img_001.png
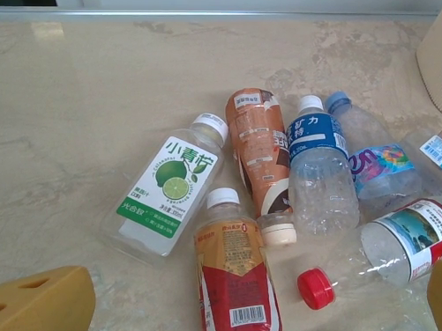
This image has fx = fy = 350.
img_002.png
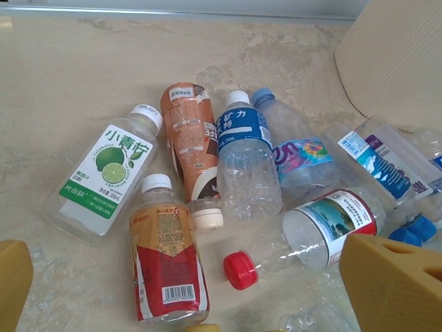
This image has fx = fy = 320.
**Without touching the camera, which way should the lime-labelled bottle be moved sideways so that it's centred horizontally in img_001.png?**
Right.

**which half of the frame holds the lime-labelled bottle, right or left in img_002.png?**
Left.

